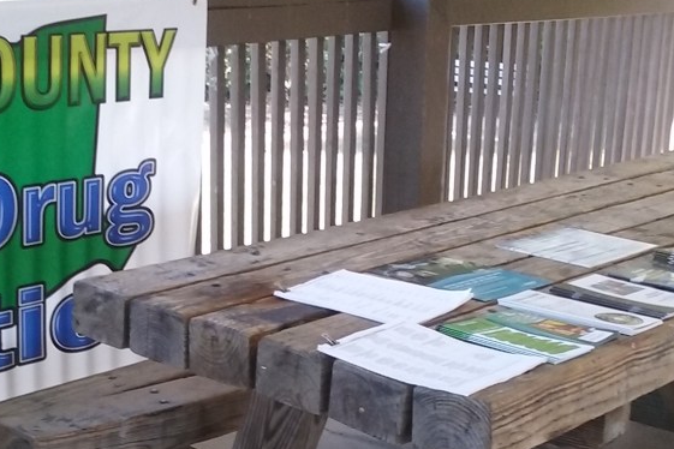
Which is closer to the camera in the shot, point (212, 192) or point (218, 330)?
point (218, 330)

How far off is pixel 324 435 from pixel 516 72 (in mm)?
1615

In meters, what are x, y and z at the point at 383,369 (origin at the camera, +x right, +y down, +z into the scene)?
(0.07, 0.21, 2.01)

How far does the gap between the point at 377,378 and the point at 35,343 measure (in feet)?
5.06

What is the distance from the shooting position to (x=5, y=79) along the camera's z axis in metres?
3.12

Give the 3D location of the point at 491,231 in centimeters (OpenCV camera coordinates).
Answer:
(32, 2, 296)

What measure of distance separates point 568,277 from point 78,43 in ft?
4.47

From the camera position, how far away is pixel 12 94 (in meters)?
3.14

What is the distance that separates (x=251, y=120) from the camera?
4.04 m

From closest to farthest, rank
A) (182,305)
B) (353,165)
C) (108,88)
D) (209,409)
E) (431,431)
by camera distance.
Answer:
(431,431) → (182,305) → (209,409) → (108,88) → (353,165)

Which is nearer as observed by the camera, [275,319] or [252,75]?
[275,319]

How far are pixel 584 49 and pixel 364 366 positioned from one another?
363cm

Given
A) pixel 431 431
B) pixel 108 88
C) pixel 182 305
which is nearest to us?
pixel 431 431

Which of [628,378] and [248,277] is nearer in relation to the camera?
[628,378]

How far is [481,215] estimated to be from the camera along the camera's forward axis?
3.12m

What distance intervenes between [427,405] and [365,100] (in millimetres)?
2577

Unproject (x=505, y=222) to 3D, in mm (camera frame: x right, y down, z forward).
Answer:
(361, -2, 3046)

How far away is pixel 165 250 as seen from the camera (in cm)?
362

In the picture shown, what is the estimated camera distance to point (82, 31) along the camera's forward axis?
329cm

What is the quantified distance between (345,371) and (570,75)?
11.6ft

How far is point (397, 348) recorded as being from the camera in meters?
2.10

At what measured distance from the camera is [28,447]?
96.1 inches

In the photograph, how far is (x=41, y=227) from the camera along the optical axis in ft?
10.7
